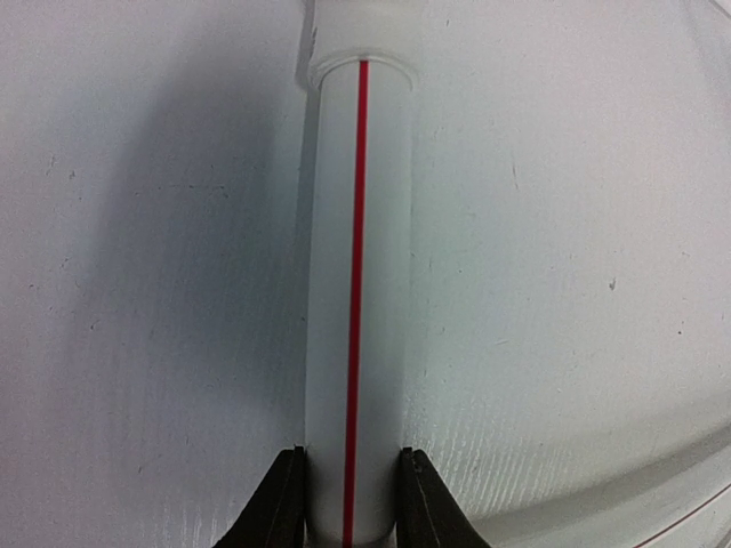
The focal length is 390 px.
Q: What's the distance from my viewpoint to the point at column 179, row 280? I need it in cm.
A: 10.5 cm
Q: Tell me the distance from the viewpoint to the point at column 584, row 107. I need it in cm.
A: 14.0 cm
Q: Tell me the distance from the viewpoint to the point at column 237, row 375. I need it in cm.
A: 10.6 cm
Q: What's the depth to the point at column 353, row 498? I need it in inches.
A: 3.2 in
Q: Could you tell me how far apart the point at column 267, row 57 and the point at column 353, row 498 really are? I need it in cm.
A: 13.4 cm
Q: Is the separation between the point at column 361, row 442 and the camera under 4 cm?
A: no
